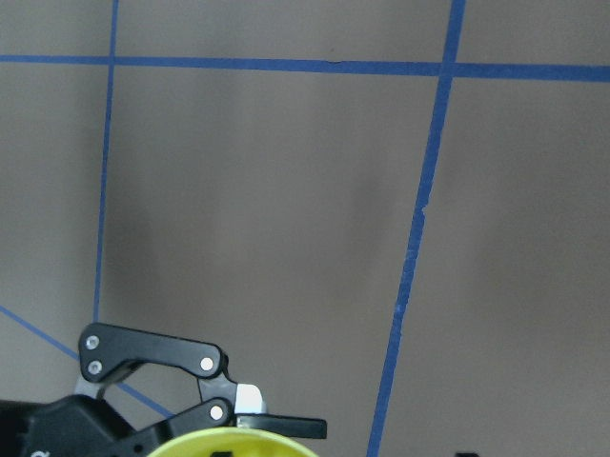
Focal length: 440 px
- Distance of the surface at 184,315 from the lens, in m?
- Around 0.487 metres.
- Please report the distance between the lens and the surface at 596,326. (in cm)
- Around 28.1 centimetres.
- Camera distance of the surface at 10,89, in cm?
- Around 65.1 centimetres.
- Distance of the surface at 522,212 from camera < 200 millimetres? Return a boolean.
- False
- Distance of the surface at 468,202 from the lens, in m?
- Around 0.317 metres.
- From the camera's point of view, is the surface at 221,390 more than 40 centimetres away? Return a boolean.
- False
